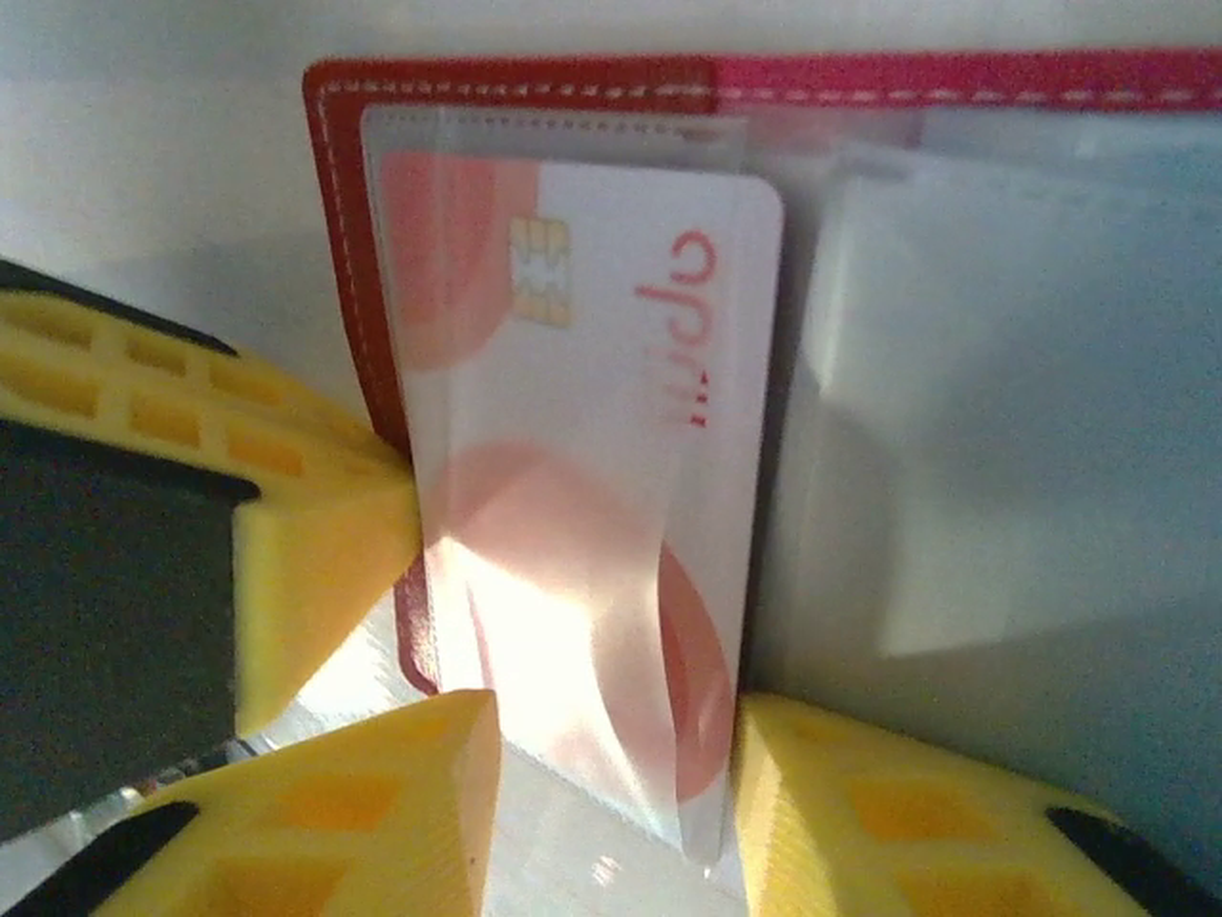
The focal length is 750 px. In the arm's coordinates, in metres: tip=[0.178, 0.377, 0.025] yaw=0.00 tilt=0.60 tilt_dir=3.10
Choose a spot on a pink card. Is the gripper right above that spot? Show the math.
Pink card: at (611, 344)
Spot straight below the gripper: (645, 697)
Error right in the picture: about -0.007 m
Error up in the picture: about 0.046 m
Picture right, in the arm's axes = (cos(yaw), sin(yaw)) = (cos(0.00), sin(0.00)) = (1.000, 0.000)
Picture up, in the arm's axes = (-sin(yaw), cos(yaw)) = (0.000, 1.000)
Move = error right * picture right + error up * picture up = -0.007 * (1.000, 0.000) + 0.046 * (0.000, 1.000) = (-0.007, 0.046) m
Target = tip + move = (0.178, 0.377) + (-0.007, 0.046) = (0.171, 0.423) m
Distance to move = sqrt((-0.007)^2 + 0.046^2) = 0.047 m
Lined up (within 0.02 m)? 0.047 >= 0.02, so no
